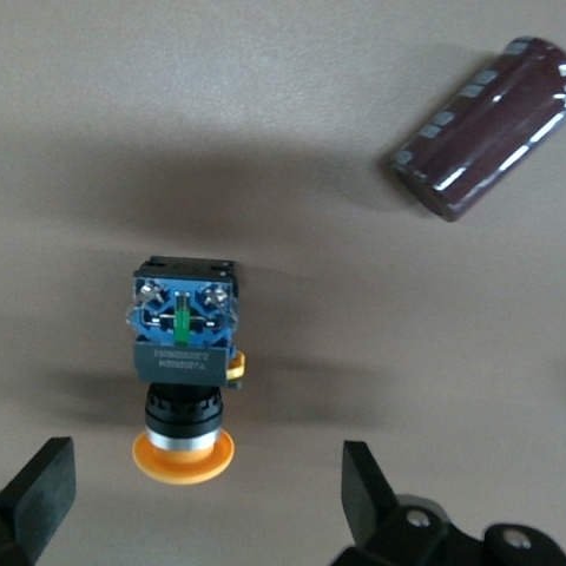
<question>How far apart sideways are the gripper tips and the dark maroon cylinder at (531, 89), and in what direction?</question>
<answer>I'd say 96 mm right.</answer>
